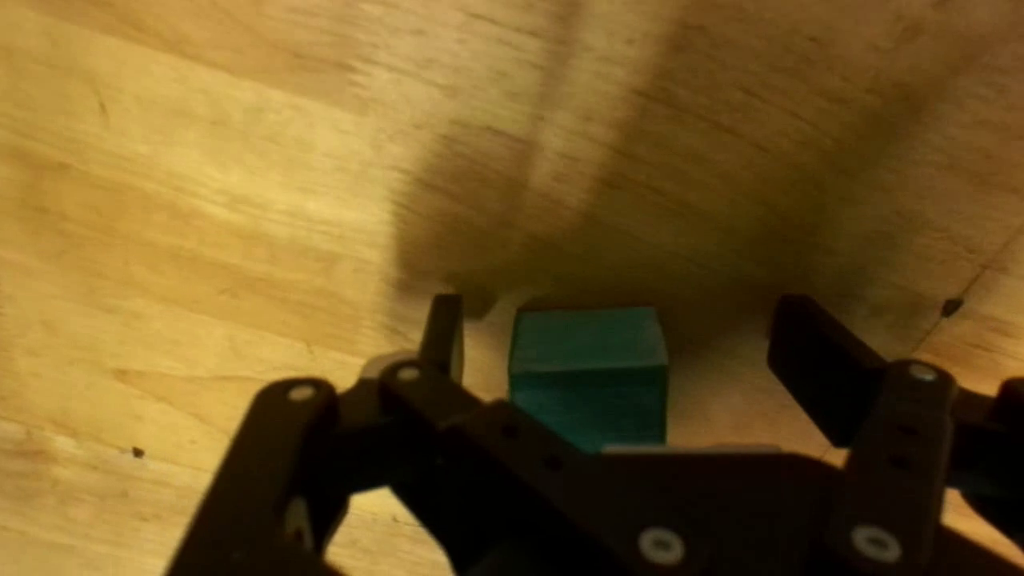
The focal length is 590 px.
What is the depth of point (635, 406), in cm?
14.4
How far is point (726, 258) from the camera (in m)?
0.157
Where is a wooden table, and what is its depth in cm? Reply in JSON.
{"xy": [200, 200], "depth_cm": 16.2}
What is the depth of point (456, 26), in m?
0.135
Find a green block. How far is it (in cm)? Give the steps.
Position in the image: (590, 375)
Opposite edges: (508, 381), (668, 378)
Size in pixels = sqrt((668 - 508)^2 + (381 - 378)^2) = 160 px
True size ≈ 3.9 cm
Distance from the camera = focal length * true size / size in pixels = 590 * 3.9 / 160 = 14.4 cm
